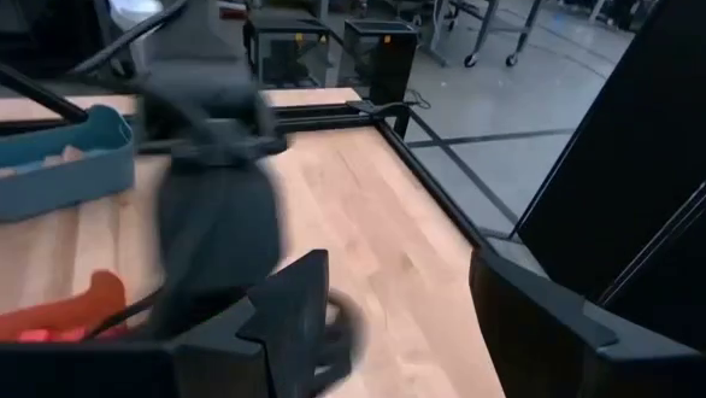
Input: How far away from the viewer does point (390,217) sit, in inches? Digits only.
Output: 25.3
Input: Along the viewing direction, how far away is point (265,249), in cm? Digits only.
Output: 18.8
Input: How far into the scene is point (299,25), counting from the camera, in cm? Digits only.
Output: 242.9
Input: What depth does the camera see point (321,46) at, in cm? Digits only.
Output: 250.8
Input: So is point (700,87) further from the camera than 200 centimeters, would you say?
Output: no
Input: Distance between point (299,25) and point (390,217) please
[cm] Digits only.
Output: 214.1
